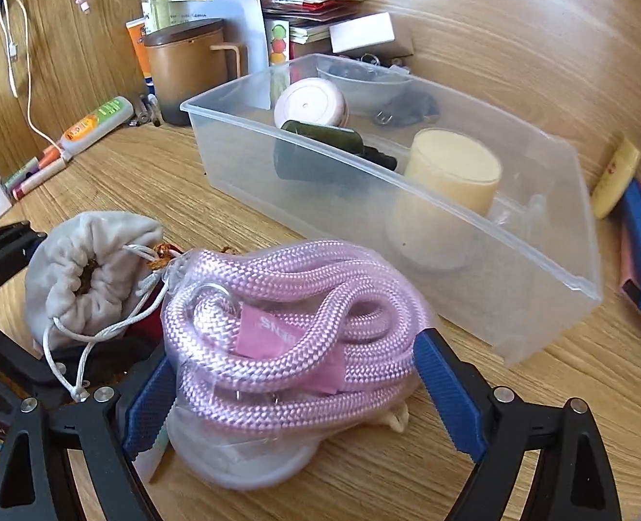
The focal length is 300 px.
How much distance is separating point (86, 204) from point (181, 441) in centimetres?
23.6

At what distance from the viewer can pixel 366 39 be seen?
0.24m

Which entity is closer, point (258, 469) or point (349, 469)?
point (258, 469)

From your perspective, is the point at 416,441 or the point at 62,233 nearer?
the point at 62,233

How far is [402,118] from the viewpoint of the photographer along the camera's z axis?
0.25 metres

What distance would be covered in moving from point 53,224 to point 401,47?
1.281ft

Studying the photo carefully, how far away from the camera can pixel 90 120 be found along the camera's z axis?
0.876 ft

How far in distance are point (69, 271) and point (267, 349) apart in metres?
0.09

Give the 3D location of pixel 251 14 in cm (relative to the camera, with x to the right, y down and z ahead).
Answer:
(-6.6, -25.1, 22.3)

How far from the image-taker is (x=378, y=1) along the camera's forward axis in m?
0.25

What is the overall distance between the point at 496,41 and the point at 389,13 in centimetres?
12.6

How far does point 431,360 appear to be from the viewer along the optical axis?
95 mm

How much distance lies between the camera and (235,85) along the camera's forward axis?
19.3cm

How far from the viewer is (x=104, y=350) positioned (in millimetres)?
98

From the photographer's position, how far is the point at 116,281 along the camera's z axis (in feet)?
0.36

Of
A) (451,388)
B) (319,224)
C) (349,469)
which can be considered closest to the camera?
(451,388)

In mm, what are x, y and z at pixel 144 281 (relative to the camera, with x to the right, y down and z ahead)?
(-78, 10, 116)

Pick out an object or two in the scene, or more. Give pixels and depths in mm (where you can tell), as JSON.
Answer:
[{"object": "bagged rope", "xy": [288, 314]}, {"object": "bin", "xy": [549, 280], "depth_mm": 93}]
